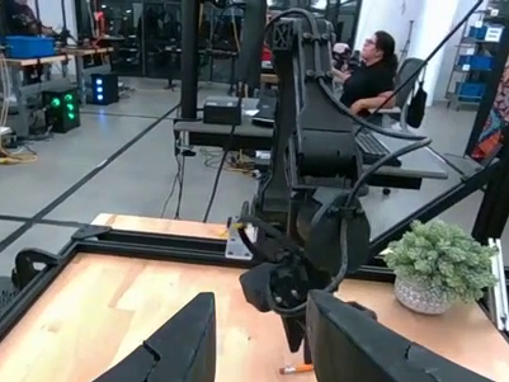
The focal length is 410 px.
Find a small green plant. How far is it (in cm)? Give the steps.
Pixel: (438, 258)
Edges: (431, 287), (459, 227)
Apparent span = sqrt((459 - 431)^2 + (287 - 227)^2) = 66 px
Physical span: about 10.4 cm
Distance = focal length * physical span / apparent span = 410 * 10.4 / 66 = 64.6 cm
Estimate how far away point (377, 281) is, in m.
0.737
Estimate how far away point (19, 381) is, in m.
0.491
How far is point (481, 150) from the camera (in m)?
4.086
